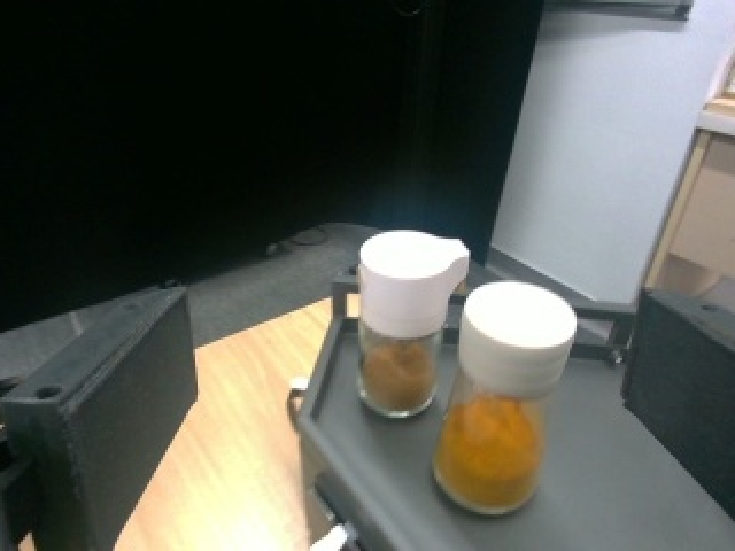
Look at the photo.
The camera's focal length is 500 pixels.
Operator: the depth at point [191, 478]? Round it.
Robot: about 48 centimeters
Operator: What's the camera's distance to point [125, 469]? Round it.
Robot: about 7 centimeters
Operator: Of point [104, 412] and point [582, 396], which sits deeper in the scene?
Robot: point [582, 396]
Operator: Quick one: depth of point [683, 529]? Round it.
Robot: about 29 centimeters
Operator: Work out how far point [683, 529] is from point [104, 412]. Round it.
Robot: about 34 centimeters
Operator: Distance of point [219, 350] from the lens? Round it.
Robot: about 65 centimeters
